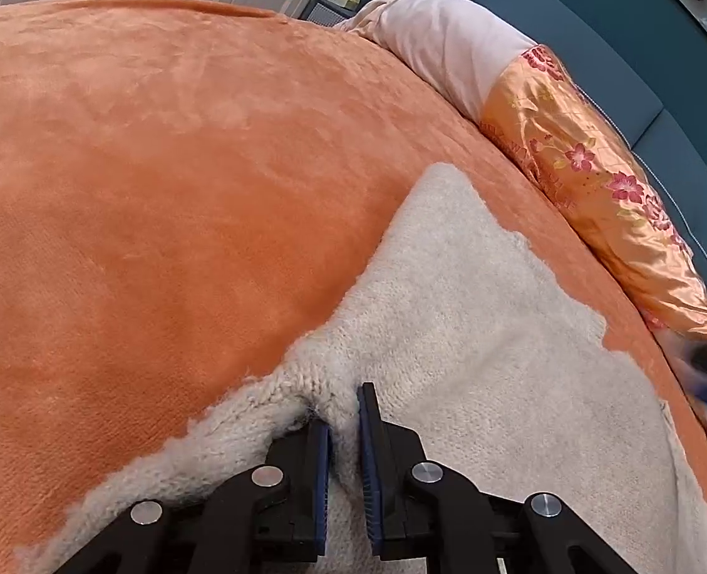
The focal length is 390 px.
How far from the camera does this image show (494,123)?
2.266 ft

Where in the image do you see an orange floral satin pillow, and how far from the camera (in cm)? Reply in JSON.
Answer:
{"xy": [602, 197], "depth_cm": 62.6}

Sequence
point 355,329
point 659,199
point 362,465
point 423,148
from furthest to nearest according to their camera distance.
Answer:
1. point 659,199
2. point 423,148
3. point 355,329
4. point 362,465

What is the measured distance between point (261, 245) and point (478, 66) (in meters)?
0.725

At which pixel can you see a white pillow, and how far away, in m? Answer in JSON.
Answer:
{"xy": [447, 40], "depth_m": 0.663}

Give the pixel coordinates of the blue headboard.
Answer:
[647,90]

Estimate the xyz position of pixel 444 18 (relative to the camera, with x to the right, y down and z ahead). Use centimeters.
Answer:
(19.6, -56.3, 65.1)

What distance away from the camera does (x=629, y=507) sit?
6.42 inches

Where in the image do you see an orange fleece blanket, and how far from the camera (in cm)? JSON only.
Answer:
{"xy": [82, 197], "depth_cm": 10.3}

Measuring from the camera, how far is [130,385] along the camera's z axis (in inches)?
3.24

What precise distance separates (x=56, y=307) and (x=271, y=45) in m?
0.334

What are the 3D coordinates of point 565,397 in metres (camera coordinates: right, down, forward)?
(0.119, 0.060, 0.187)

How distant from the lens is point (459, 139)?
0.497 metres

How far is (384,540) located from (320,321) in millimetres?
84

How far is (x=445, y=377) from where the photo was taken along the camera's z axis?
143 millimetres

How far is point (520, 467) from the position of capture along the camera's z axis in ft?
0.447

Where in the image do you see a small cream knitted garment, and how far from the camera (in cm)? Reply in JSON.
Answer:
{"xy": [471, 321], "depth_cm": 17.4}

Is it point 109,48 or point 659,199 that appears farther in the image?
point 659,199

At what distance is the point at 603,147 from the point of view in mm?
608

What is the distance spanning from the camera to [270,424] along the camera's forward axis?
90 millimetres

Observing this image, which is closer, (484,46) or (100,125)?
(100,125)

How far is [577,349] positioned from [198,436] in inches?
9.68
